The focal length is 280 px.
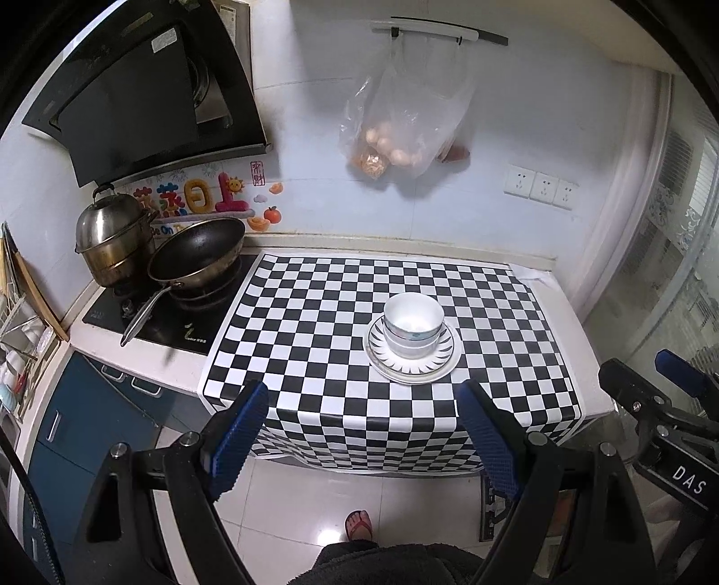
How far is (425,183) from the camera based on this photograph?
0.71 metres

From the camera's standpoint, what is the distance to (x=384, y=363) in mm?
528

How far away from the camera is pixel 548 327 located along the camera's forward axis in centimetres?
64.2

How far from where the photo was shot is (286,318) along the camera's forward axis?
666 mm

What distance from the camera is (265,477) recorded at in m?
1.03

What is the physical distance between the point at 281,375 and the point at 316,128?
63.3 centimetres

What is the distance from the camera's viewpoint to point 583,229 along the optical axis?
69.4cm

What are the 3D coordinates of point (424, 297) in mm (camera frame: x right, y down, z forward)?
(127, -11, 537)

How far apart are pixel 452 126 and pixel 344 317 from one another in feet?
1.74

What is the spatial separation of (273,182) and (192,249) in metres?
0.34

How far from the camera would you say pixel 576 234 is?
28.11 inches

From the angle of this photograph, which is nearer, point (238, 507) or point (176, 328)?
point (176, 328)

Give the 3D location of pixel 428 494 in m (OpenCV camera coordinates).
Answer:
(0.306, 0.852, 0.992)

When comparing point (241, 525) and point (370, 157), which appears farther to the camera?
point (241, 525)

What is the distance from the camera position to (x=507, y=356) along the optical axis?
1.908 feet

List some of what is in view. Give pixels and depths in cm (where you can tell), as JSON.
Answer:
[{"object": "pot", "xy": [110, 240]}, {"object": "plates", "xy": [443, 360], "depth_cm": 53.1}, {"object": "checkered cloth", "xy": [314, 315], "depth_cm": 67.5}, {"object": "bowls", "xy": [414, 323], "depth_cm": 51.1}, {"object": "pan", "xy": [197, 250], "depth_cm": 77.3}]

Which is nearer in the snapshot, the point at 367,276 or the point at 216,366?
the point at 216,366

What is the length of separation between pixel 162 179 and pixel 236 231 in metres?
0.45
